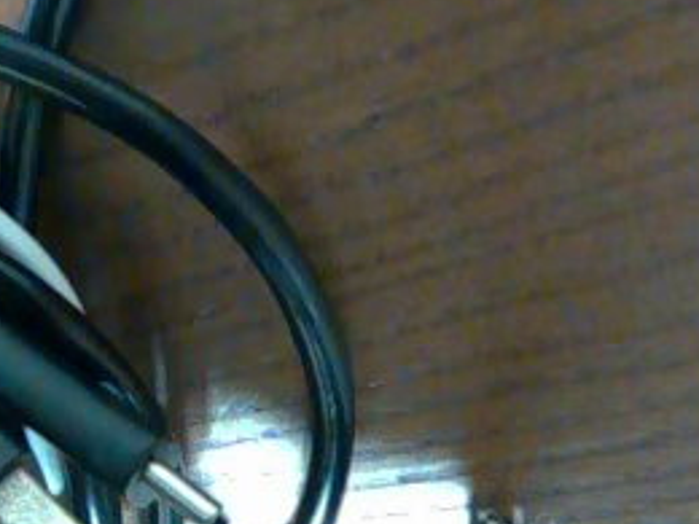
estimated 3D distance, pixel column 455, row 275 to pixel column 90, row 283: 0.039 m
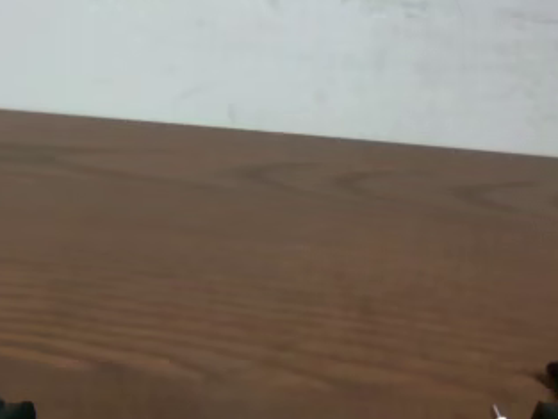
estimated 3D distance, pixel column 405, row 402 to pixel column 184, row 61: 0.399 m
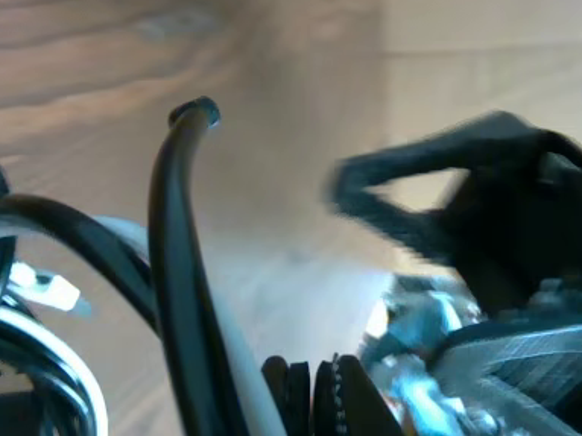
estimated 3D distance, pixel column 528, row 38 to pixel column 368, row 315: 0.474 m
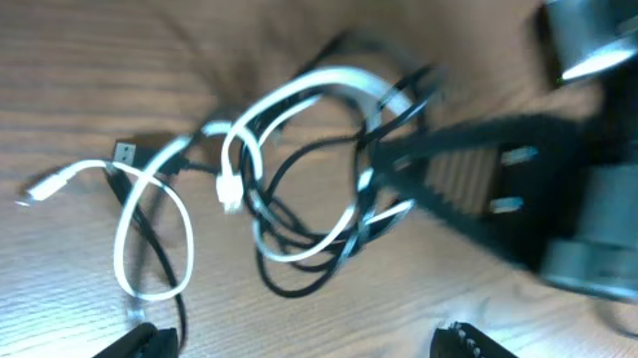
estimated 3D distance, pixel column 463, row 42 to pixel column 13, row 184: 0.418 m
